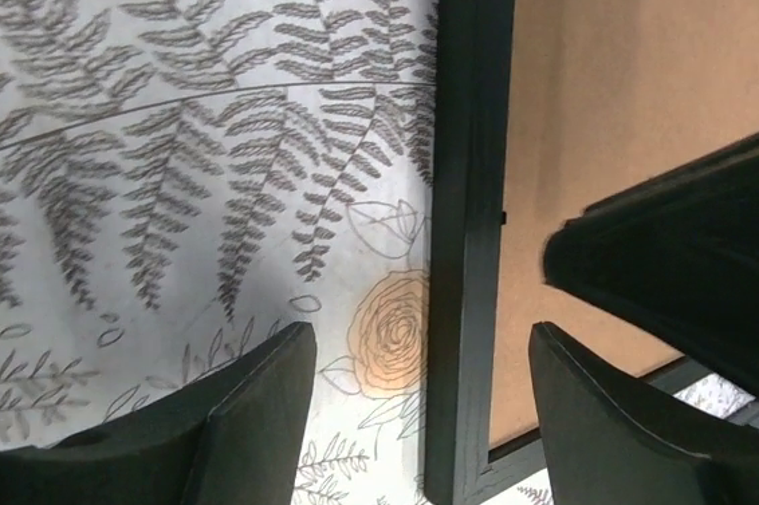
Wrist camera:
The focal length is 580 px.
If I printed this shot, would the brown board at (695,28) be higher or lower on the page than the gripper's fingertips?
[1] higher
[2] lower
1
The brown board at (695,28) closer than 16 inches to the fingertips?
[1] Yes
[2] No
1
